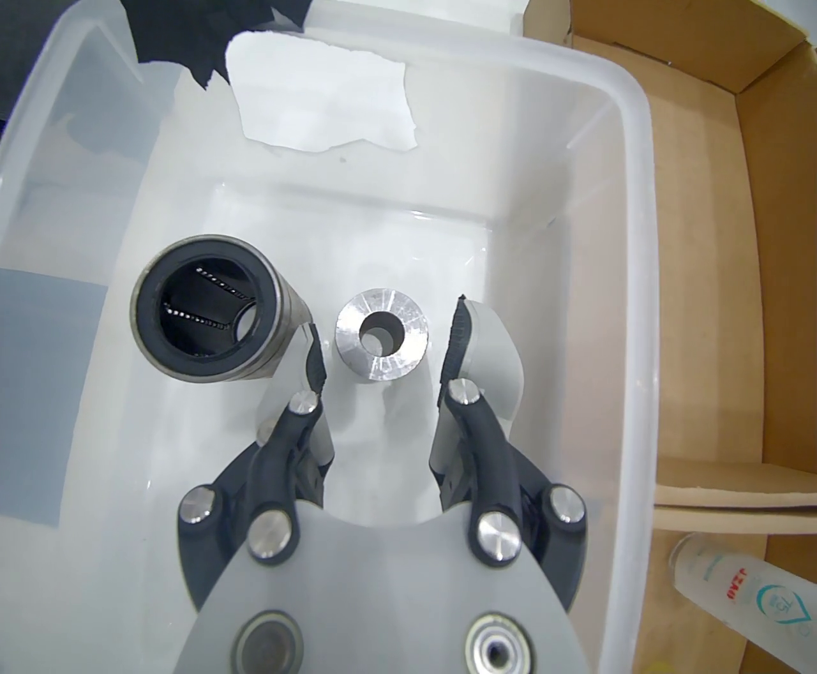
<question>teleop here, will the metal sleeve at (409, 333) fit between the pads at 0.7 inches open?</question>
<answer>No</answer>
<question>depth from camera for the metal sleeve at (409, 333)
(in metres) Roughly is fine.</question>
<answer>0.13 metres</answer>
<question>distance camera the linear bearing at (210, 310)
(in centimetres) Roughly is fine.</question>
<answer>14 centimetres</answer>
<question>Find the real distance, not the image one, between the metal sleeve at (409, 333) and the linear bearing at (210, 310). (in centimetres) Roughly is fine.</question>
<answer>9 centimetres</answer>
